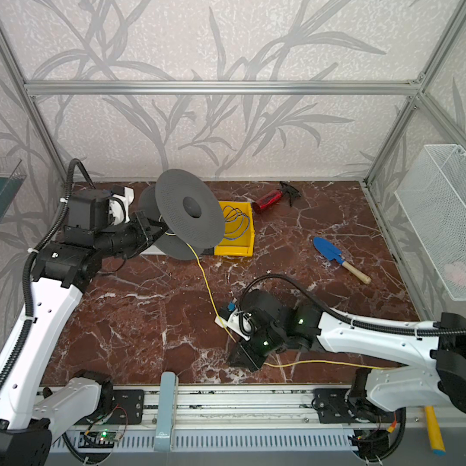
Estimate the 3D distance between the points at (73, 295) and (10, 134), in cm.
69.5
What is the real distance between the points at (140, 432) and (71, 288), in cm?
47.7
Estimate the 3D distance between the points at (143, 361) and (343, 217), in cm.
80.8
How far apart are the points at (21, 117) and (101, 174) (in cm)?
35.2
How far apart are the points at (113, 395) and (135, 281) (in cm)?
32.9
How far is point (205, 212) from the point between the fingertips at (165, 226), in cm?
9.6
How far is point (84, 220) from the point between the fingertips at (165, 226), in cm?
22.1
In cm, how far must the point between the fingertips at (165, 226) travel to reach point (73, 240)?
22.2
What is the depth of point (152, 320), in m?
0.89
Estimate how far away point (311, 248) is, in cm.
104.4
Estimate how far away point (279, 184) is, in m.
1.22
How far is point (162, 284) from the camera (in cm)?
96.4
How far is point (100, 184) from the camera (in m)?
1.24
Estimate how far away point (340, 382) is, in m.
0.79
